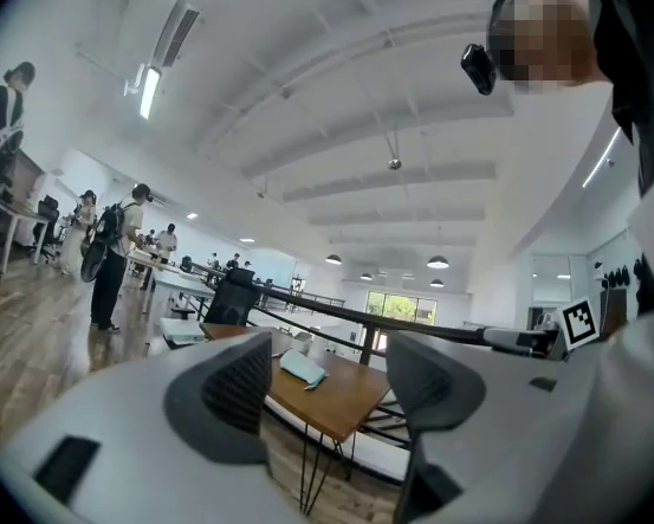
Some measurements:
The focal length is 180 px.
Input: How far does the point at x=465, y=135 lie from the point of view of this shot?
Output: Around 6 feet.
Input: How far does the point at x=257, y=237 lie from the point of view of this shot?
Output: Around 16 feet.
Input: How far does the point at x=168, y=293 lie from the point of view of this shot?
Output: Around 10 feet.
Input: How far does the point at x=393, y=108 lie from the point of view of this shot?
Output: Around 6 feet.
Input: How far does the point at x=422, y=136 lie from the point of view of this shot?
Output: Around 6 feet.
